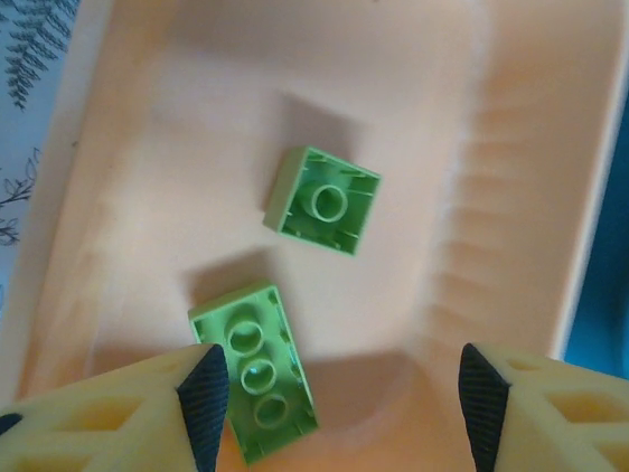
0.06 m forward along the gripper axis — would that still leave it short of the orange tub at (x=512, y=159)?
Yes.

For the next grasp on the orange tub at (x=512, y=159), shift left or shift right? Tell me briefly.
Right for the orange tub at (x=512, y=159).

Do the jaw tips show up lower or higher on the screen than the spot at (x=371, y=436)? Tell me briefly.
The jaw tips are higher in the photo.

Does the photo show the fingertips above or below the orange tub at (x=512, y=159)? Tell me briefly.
In the photo, the fingertips are below the orange tub at (x=512, y=159).

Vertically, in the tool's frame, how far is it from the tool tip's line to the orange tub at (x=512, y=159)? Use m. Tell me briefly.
Moving 0.008 m up aligns it.

